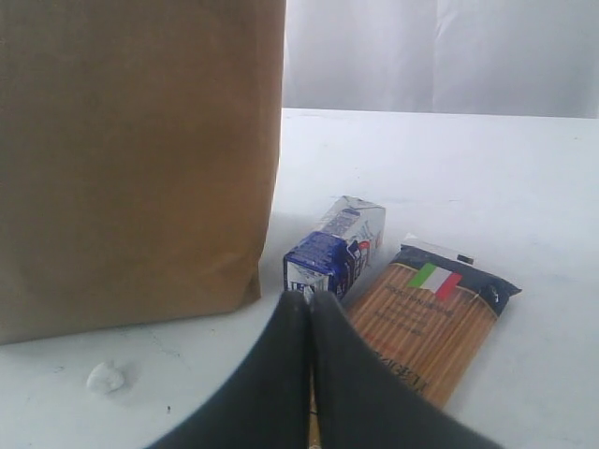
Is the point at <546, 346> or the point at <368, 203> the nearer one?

The point at <546, 346>.

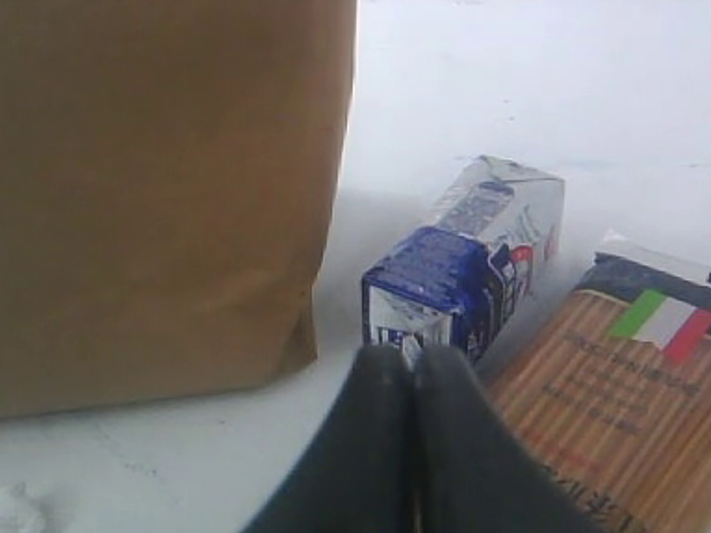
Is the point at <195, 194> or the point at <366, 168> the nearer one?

The point at <195, 194>.

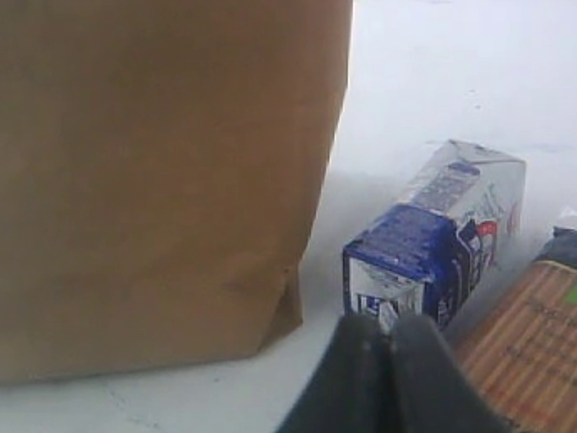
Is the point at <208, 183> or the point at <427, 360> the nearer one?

The point at <427, 360>.

